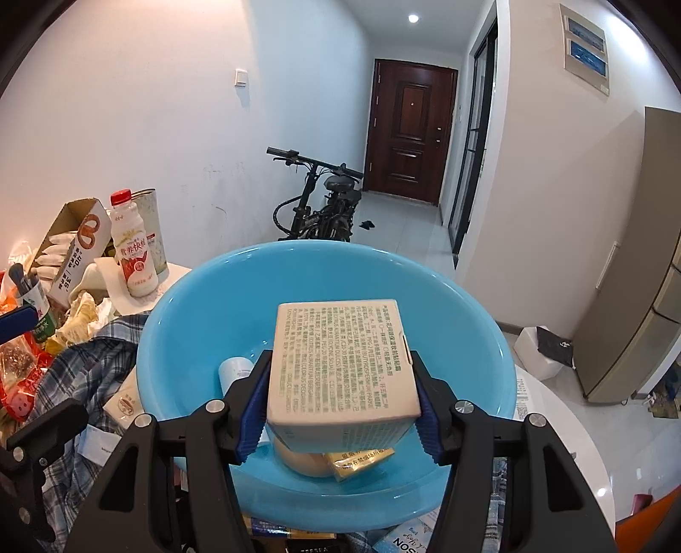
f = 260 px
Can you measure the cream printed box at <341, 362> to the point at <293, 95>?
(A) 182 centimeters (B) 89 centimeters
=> A
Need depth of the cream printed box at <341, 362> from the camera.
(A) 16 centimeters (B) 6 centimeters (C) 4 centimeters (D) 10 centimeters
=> D
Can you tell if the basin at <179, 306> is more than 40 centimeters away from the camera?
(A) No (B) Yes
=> A
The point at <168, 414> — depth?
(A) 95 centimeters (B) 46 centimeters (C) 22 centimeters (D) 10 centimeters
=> D
